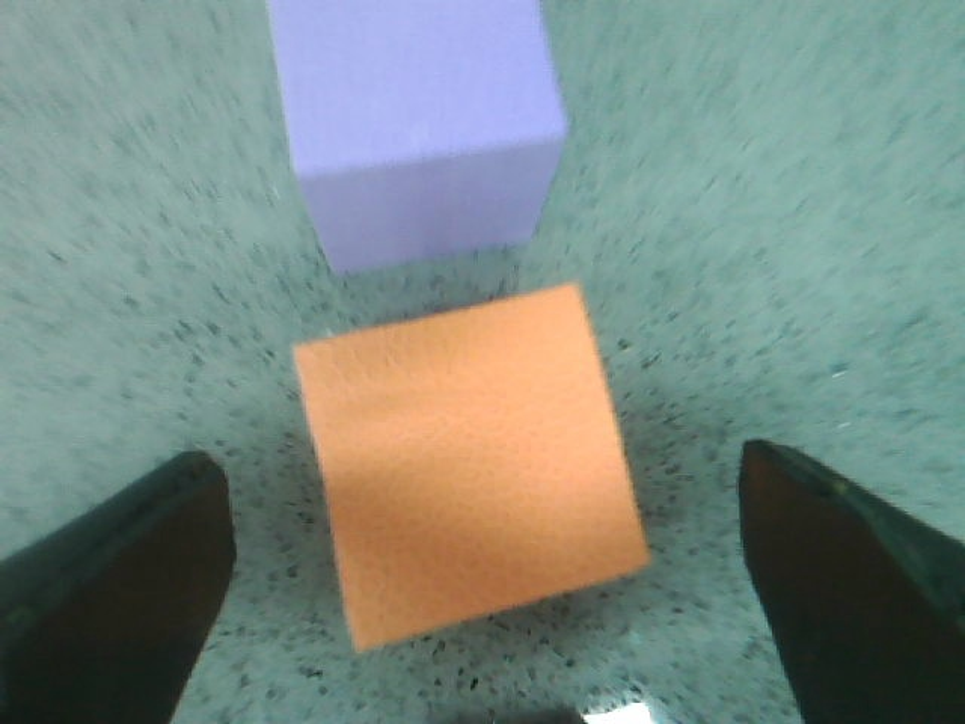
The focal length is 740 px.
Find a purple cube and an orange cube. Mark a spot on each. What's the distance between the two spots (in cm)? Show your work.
Purple cube: at (427, 119), depth ≈ 16.2 cm
Orange cube: at (463, 423), depth ≈ 14.5 cm
Offset across the image ≈ 6.5 cm
Depth offset = 16.2 - 14.5 = 1.7 cm
Straight-line distance = √(offset across the image² + depth offset²) = √(6.5² + 1.7²) = 6.7 cm
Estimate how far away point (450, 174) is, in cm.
16.9
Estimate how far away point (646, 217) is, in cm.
22.6
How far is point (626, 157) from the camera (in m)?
0.231
